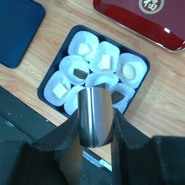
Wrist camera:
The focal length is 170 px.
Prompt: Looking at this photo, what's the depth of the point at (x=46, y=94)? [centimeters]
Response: 38 centimeters

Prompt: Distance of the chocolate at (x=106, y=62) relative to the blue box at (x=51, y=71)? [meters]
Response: 0.12 meters

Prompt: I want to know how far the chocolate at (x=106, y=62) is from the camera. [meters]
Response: 0.37 meters

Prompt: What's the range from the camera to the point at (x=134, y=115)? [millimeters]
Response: 367 millimeters

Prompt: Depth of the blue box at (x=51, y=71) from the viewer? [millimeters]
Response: 365 millimeters

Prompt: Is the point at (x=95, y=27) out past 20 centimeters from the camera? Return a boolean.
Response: true

